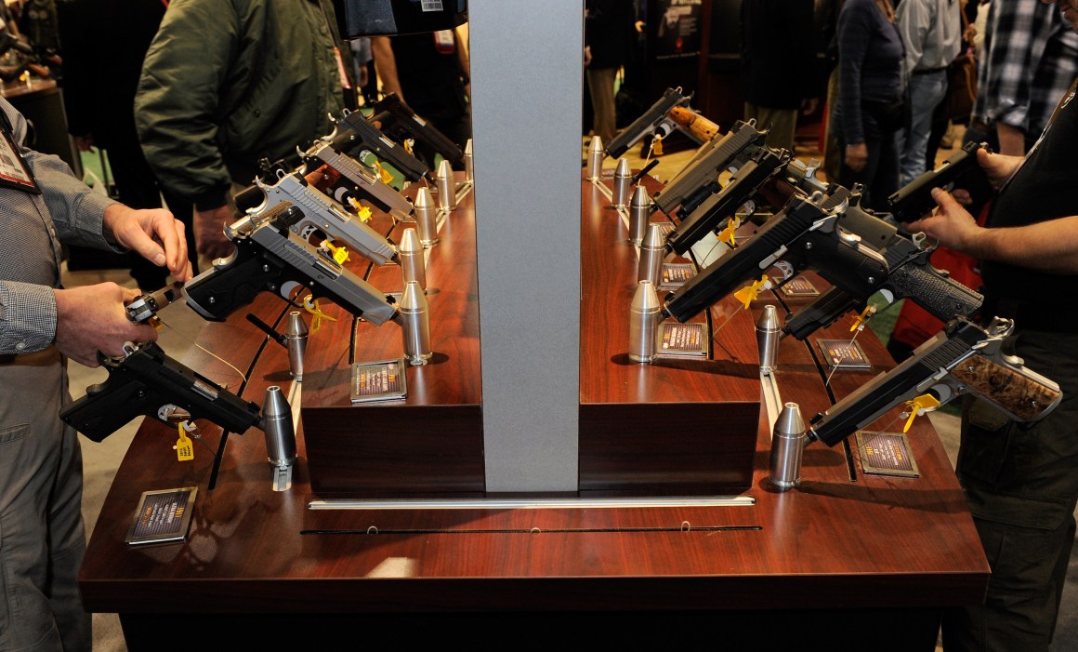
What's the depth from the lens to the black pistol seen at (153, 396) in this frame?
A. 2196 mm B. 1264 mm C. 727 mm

B. 1264 mm

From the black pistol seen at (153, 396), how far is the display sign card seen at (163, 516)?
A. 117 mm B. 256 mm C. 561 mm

A. 117 mm

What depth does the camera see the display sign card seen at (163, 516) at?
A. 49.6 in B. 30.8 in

A. 49.6 in

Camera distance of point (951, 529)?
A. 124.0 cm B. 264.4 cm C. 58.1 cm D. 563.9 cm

A. 124.0 cm

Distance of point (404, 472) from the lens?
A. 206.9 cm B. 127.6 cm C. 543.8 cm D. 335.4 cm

B. 127.6 cm

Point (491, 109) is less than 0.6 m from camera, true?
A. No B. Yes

A. No

